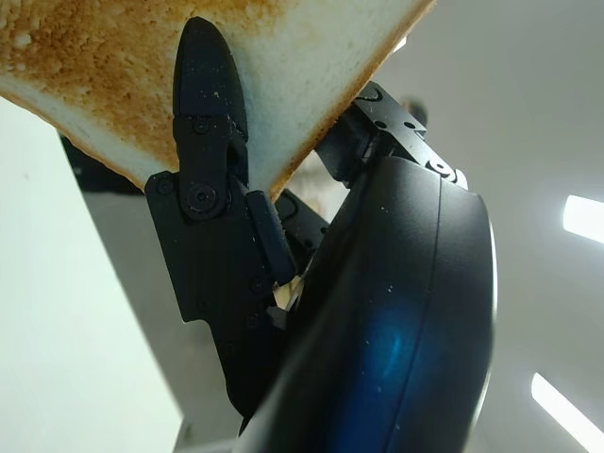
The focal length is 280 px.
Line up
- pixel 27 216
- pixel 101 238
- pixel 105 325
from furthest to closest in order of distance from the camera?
pixel 101 238 > pixel 105 325 > pixel 27 216

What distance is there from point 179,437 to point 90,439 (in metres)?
0.332

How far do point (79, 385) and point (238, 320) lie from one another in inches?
17.61

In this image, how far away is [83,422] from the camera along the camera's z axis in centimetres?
36.2

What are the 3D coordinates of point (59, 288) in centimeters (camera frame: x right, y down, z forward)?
(-31.0, 8.9, 37.5)

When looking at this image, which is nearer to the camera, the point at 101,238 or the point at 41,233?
the point at 41,233

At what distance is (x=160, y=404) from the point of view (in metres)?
0.585

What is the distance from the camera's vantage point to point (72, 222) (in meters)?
0.420

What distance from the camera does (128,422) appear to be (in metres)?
0.462

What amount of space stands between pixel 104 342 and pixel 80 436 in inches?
5.16

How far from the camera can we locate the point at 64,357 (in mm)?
358

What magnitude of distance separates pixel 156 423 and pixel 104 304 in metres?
0.276

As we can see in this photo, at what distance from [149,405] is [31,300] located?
337mm

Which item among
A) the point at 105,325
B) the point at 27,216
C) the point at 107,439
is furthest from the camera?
the point at 105,325

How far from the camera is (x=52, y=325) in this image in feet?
1.151

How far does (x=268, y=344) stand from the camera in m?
0.071

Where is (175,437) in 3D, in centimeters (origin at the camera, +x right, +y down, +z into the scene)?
(-25.7, 47.4, 61.6)

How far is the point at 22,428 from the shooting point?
0.272 meters

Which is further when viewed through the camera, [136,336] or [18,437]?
[136,336]

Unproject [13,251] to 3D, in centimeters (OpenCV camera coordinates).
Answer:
(-31.4, 3.4, 31.4)

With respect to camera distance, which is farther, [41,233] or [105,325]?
[105,325]

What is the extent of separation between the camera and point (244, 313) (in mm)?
73

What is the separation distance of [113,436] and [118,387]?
69mm
